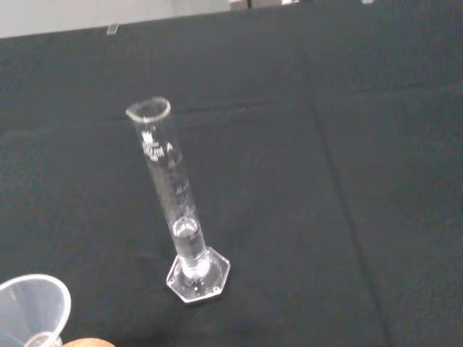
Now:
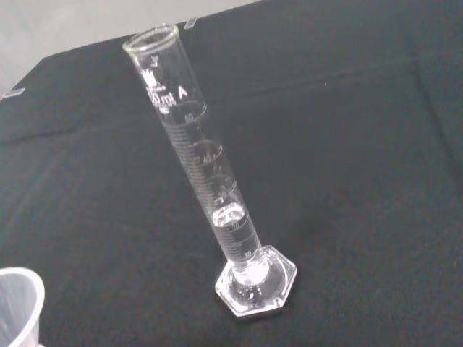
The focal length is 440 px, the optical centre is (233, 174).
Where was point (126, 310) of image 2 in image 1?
[89, 301]
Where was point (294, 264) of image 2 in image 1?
[228, 261]
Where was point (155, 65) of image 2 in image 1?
[153, 129]
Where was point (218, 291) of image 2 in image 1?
[168, 283]
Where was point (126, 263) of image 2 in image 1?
[83, 262]
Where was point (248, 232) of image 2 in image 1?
[199, 239]
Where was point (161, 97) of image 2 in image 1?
[154, 150]
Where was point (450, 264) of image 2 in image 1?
[334, 261]
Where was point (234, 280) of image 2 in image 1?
[182, 274]
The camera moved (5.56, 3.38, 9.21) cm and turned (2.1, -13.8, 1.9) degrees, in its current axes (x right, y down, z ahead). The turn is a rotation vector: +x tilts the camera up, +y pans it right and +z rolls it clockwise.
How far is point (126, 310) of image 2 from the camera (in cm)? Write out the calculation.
Match in image 1: (89, 301)
Lens distortion: small
With the camera's turn undone = (89, 301) rotated by (-2.1, 13.8, -1.9) degrees = (203, 315)
Parallax in x = 203 - 126 = 77 px
Pixels from centre = 203 - 233 = -30 px
Depth = (focal length × move right - pixels from centre × move ahead) / parallax = (440 × 5.56 - (-30) × 9.21) / 77 = (2446.4 - (-276.3)) / 77 = 2722.7 / 77 = 35.4 cm
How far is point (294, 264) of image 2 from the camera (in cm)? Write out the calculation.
Match in image 1: (228, 261)
Lens distortion: small
With the camera's turn undone = (228, 261) rotated by (-2.1, 13.8, -1.9) degrees = (340, 279)
Parallax in x = 340 - 294 = 46 px
Pixels from centre = 340 - 233 = 107 px
Depth = (focal length × move right - pixels from centre × move ahead) / parallax = (440 × 5.56 - 107 × 9.21) / 46 = (2446.4 - 985.47) / 46 = 1460.93 / 46 = 31.8 cm
